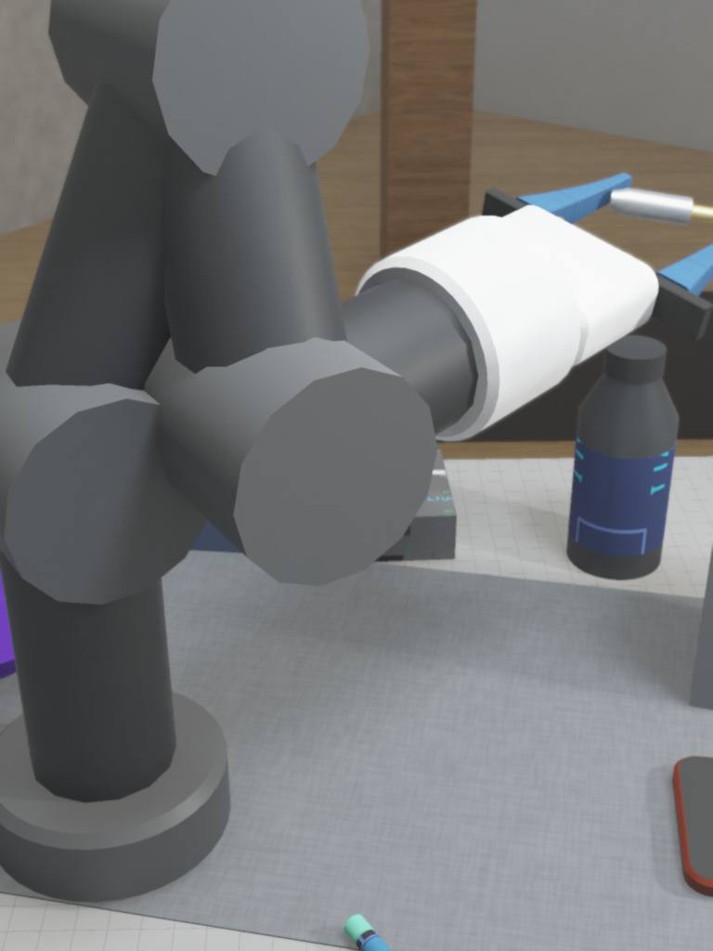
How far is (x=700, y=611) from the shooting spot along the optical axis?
26.52 inches

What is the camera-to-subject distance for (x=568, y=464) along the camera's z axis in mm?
809

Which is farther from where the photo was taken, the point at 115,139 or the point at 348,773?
the point at 348,773

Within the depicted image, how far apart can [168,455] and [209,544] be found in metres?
0.298

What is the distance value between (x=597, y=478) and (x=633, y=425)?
0.115 feet

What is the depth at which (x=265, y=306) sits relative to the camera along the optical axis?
0.410 m

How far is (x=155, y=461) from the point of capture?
43.7 centimetres

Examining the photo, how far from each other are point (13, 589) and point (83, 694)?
0.046 m

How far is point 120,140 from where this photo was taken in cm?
41.2

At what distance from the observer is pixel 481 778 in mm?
567

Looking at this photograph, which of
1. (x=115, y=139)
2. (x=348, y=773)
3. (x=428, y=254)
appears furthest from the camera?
(x=348, y=773)

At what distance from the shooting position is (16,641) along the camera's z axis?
483mm

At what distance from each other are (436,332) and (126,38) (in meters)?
0.138

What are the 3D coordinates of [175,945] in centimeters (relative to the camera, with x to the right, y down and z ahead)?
(-6.6, 17.3, 49.1)

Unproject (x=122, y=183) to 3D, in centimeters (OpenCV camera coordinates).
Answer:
(-7.3, -9.0, 41.4)

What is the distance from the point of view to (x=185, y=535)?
457 millimetres

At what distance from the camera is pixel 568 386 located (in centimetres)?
226.1

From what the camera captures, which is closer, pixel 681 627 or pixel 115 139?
pixel 115 139

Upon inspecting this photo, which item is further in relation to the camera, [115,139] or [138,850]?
[138,850]

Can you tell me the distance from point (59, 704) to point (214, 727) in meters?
0.081

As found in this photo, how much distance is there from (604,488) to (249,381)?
12.51 inches

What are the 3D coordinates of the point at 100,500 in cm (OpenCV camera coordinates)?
(-8.3, 0.8, 43.2)

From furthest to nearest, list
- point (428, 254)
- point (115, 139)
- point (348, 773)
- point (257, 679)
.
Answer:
point (257, 679)
point (348, 773)
point (428, 254)
point (115, 139)
